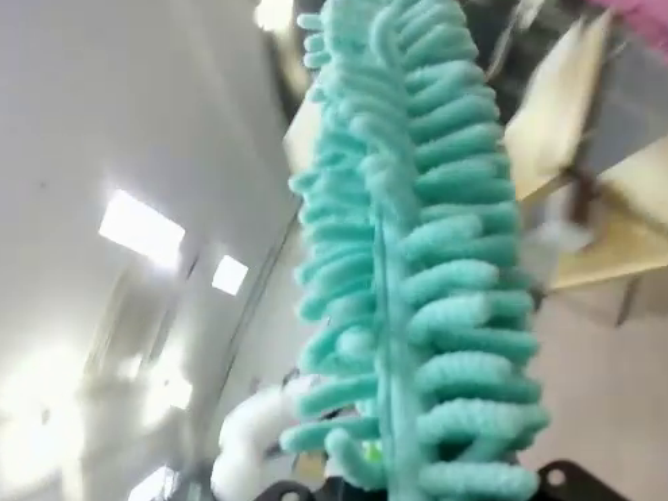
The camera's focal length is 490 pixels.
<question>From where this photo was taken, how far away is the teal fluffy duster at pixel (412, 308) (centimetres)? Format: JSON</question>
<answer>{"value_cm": 10.5}</answer>
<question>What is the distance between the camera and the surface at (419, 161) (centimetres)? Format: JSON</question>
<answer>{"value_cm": 12.0}</answer>
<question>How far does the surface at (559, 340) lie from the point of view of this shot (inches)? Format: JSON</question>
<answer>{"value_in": 37.7}</answer>
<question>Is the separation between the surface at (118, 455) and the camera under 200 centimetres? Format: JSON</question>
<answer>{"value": false}</answer>
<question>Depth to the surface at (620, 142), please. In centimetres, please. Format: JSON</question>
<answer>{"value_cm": 267.1}</answer>
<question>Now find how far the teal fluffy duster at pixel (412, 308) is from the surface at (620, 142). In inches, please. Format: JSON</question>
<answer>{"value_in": 126.6}</answer>
